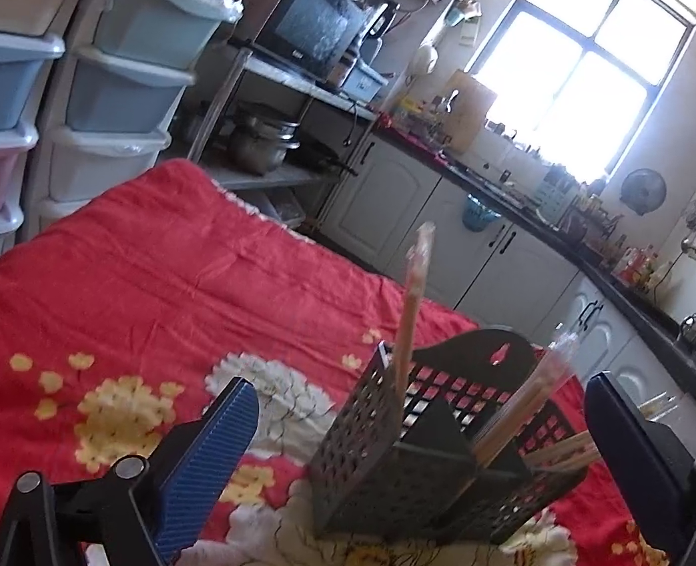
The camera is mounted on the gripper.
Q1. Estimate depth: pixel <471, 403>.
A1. 0.9 ft

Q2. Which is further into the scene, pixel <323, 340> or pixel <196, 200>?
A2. pixel <196, 200>

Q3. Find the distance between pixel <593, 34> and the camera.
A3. 6.4 ft

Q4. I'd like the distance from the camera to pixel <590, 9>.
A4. 6.3 ft

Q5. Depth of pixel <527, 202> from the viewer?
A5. 7.1 ft

